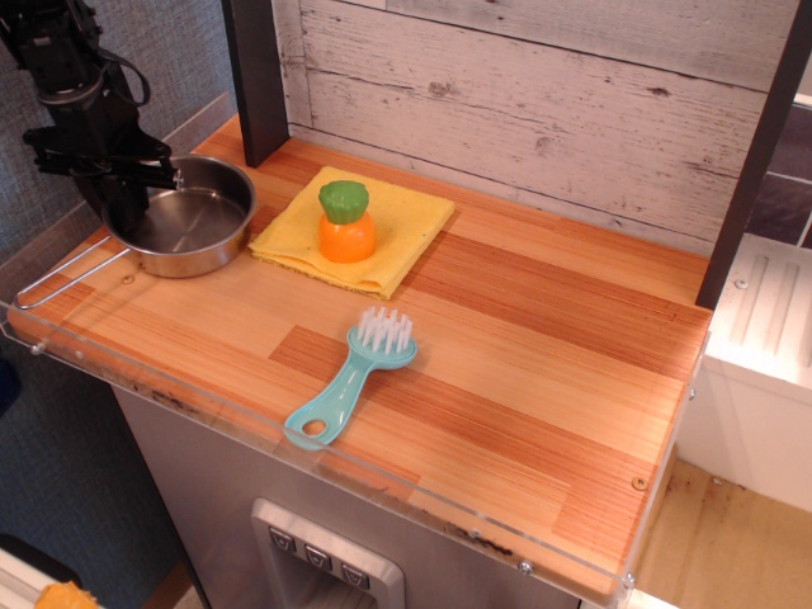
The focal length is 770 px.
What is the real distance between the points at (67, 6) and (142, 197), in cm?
14.8
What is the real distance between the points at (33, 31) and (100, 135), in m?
0.068
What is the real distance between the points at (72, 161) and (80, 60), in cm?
8.4
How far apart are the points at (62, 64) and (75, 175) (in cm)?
8.4
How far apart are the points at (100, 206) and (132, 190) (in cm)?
3.0
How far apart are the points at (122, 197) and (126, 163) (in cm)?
2.4
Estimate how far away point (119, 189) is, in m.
0.498
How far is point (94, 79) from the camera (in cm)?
45.6
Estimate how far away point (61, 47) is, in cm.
42.9
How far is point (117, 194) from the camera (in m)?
0.502
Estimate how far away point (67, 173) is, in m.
0.501
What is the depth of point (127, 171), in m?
0.496
